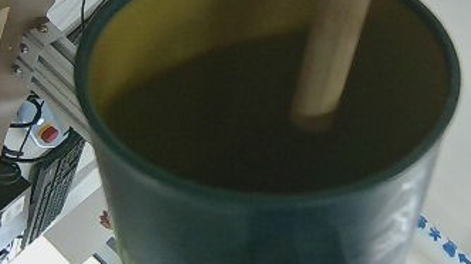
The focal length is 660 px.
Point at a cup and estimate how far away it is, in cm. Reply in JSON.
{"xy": [266, 232], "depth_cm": 10.2}
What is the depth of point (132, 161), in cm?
10.7
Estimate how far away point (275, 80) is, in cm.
16.7
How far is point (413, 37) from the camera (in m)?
0.138
